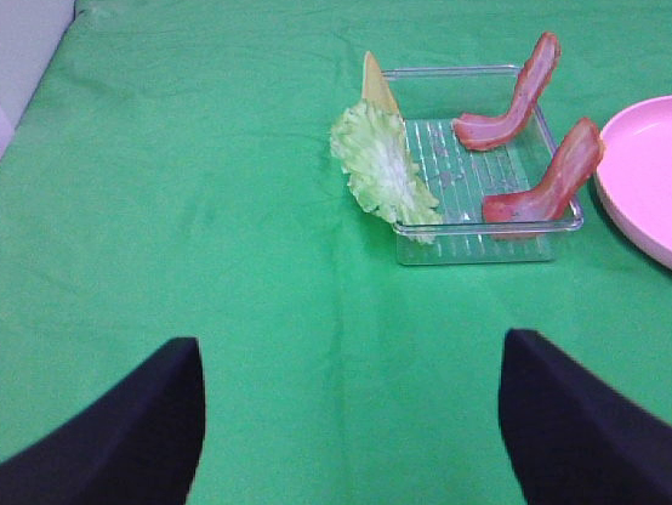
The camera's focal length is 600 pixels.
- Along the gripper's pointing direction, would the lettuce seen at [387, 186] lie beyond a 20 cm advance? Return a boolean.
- true
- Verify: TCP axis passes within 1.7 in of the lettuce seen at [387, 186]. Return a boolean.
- false
